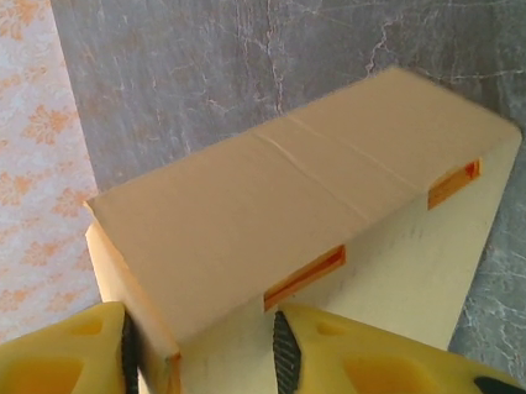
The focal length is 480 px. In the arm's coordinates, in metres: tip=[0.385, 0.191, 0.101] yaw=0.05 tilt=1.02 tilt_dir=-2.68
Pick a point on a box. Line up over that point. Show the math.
Box: pixel (308, 197)
Going straight down, the gripper lands at: (491, 141)
Gap right in the image ≈ -0.006 m
Gap up in the image ≈ 0.013 m, ignoring height (the point only appears below the landing spot because of the viewpoint)
Image right, in the arm's axes = (cos(yaw), sin(yaw)) = (cos(0.05), sin(0.05)) = (0.999, 0.050)
Image up, in the arm's axes = (-sin(yaw), cos(yaw)) = (-0.050, 0.999)
Move = gap right * image right + gap up * image up = -0.006 * (0.999, 0.050) + 0.013 * (-0.050, 0.999) = (-0.007, 0.013) m
Goal = tip + move = (0.385, 0.191) + (-0.007, 0.013) = (0.378, 0.204) m
Length of the move = sqrt((-0.007)^2 + 0.013^2) = 0.015 m
Lined up already (within 0.02 m)? 0.015 < 0.02, so yes
